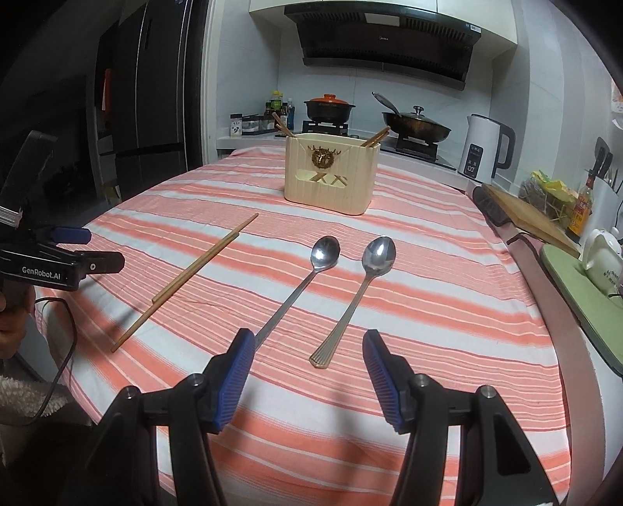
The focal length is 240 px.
Operator: Estimate the camera's range to the surface at (489, 393).
Robot: 6.0 centimetres
Operator: The surface at (203, 293) is how far from the camera?
Robot: 23.6 centimetres
Operator: the surface at (317, 433) further than 6 centimetres from cam
Robot: yes
